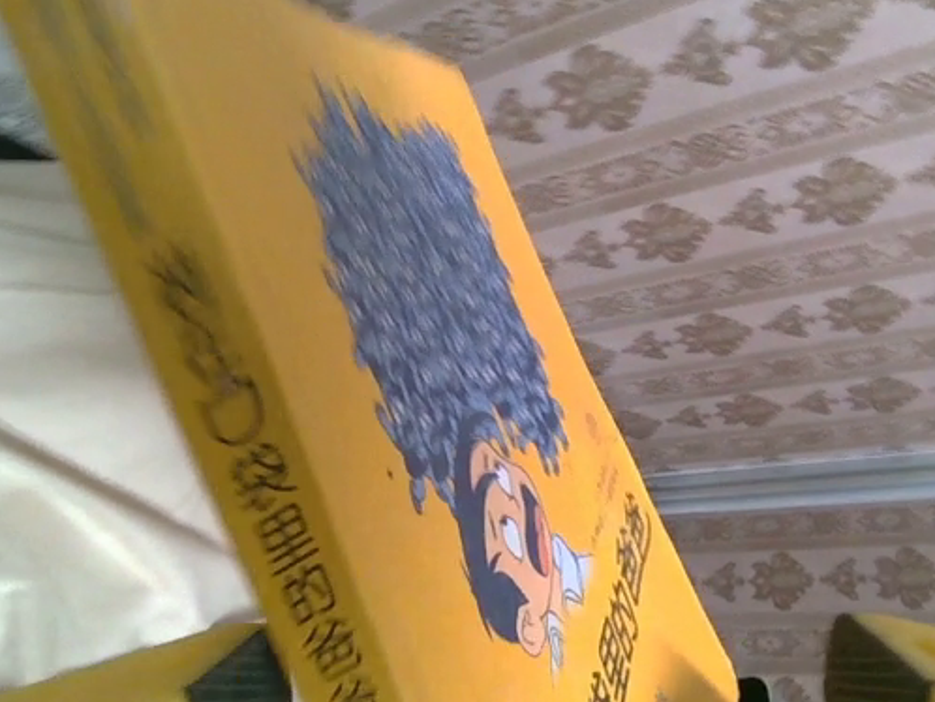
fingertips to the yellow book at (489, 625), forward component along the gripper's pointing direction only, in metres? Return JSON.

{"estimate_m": 0.018}

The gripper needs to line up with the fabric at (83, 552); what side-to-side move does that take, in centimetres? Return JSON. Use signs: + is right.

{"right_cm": -17.0}

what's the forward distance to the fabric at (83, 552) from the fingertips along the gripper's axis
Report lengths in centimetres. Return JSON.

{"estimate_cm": 14.1}

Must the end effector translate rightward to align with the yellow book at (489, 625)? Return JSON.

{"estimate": false}

